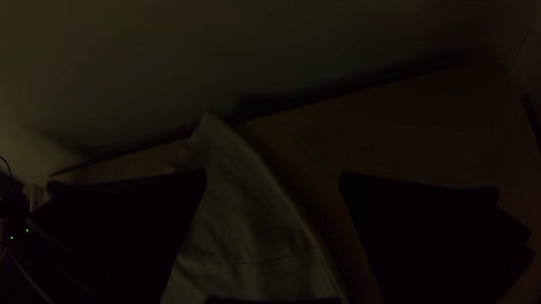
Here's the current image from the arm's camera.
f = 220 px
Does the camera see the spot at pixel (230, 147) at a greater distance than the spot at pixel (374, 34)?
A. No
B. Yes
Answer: B
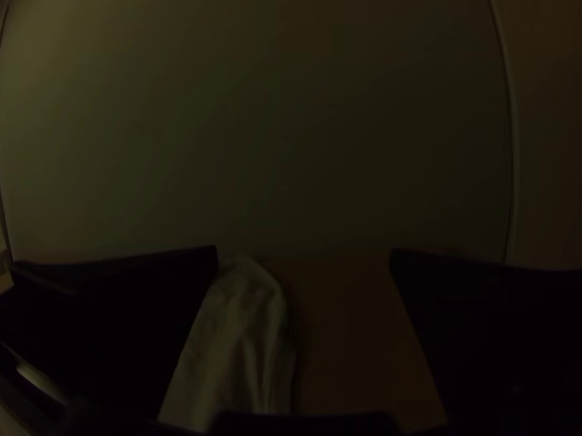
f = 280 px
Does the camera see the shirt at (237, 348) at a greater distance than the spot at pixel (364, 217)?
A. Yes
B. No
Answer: B
